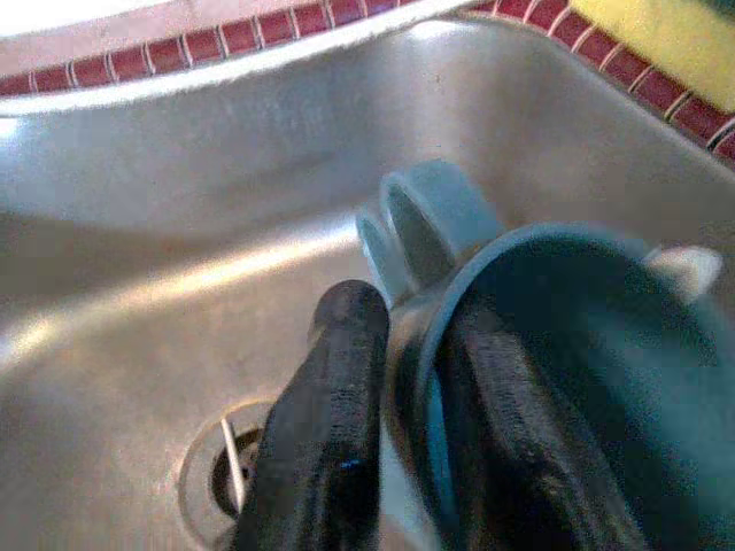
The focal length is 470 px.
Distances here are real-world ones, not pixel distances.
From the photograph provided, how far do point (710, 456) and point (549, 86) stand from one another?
0.183 meters

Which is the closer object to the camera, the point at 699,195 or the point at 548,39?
the point at 699,195

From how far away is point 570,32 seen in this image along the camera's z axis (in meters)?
0.203

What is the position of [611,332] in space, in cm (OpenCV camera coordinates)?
(5.6, 1.4, 10.7)

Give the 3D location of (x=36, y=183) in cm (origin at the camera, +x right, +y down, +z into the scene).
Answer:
(-17.9, -4.7, 24.6)

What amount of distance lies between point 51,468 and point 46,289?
109mm

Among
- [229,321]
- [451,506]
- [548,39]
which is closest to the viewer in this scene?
[451,506]

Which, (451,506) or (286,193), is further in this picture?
(286,193)

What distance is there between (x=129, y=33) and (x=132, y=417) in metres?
0.223

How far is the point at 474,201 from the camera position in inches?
4.09

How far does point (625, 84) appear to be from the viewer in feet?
0.598

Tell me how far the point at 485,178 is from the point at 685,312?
0.699 feet

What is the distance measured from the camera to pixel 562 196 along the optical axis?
9.47 inches

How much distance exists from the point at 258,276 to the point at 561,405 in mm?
284

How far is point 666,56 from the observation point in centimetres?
16.2

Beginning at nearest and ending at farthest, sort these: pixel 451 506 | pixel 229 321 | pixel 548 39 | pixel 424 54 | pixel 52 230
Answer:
1. pixel 451 506
2. pixel 548 39
3. pixel 424 54
4. pixel 52 230
5. pixel 229 321

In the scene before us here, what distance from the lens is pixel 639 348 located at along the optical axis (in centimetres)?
10.4

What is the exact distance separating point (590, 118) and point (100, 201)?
0.262 metres

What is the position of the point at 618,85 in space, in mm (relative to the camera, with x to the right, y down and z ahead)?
(100, -75, 185)

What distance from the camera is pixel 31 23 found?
0.868ft

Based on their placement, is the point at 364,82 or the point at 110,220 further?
the point at 110,220

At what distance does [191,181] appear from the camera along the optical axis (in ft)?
0.897

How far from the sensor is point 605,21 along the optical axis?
18.5 centimetres
